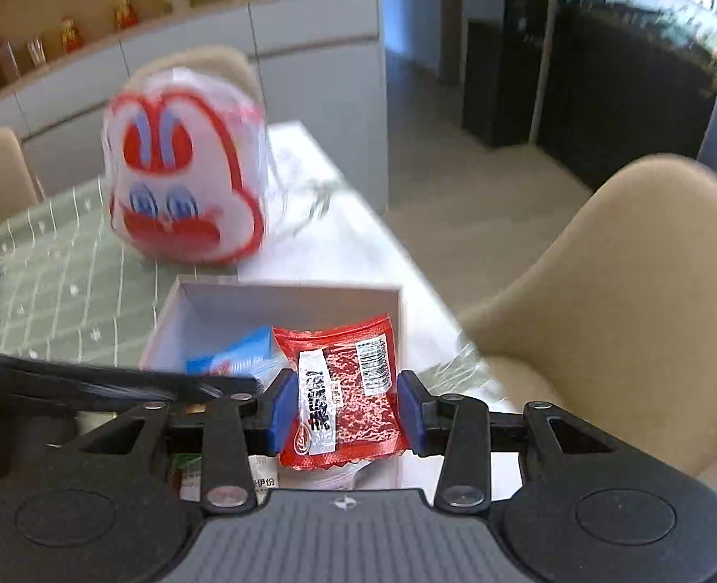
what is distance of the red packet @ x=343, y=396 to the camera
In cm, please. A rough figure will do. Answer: Approximately 14 cm.
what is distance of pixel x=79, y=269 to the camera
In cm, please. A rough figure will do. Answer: Approximately 45 cm.
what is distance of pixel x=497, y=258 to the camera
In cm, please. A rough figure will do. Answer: Approximately 157 cm.
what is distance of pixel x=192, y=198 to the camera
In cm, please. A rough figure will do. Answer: Approximately 36 cm.
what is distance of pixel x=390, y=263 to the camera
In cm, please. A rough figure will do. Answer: Approximately 42 cm.
